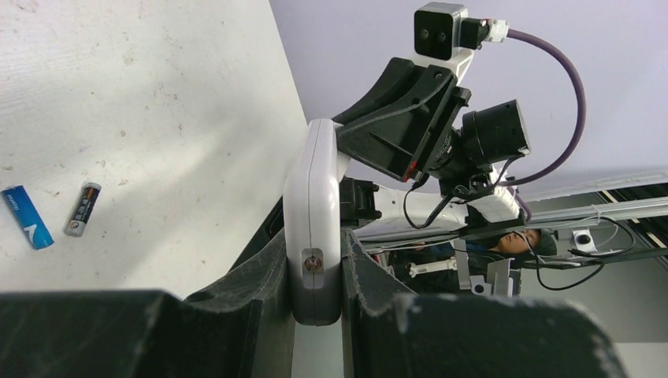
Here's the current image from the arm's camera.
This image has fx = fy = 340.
**is the surface at (250, 225) further away than 98 centimeters from cam
Format: JSON**
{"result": false}

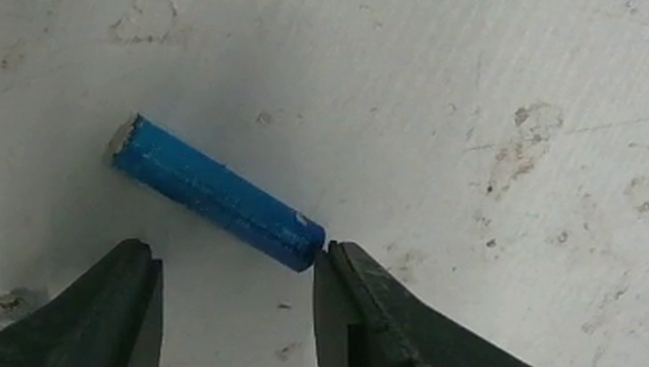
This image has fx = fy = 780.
**is the surface at (564, 341) further away than 24 centimeters from cam
Format: JSON**
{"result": false}

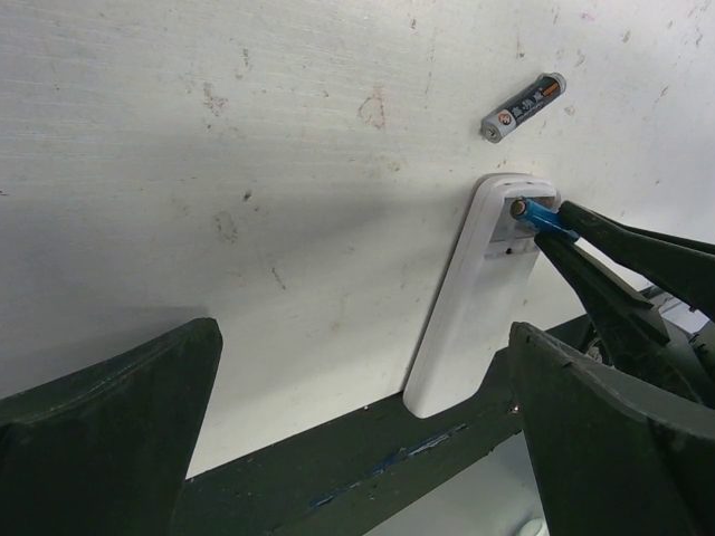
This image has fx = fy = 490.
**is the surface at (442, 394) further away than 62 centimeters from cam
Format: JSON**
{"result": false}

